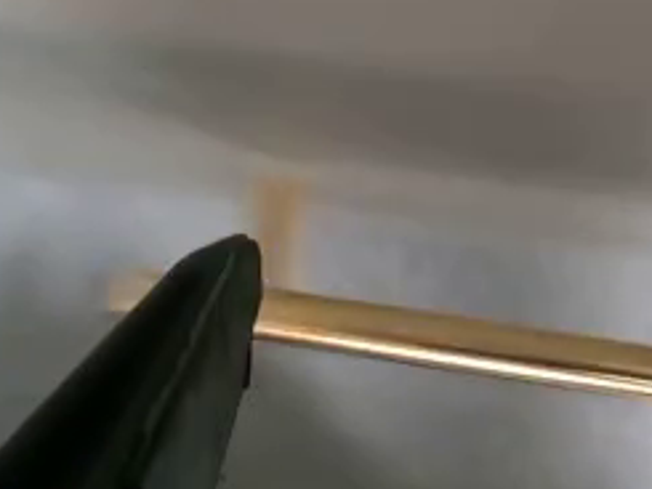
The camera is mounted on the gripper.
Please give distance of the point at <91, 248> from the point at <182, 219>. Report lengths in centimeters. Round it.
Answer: 7 cm or so.
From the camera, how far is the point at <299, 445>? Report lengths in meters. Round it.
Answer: About 0.61 m.
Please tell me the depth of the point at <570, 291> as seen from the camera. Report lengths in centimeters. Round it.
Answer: Looks like 57 cm.
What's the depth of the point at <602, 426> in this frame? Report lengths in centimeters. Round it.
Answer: About 55 cm from the camera.
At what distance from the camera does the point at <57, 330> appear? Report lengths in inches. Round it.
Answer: About 26 in from the camera.
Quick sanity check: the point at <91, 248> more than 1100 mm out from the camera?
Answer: No
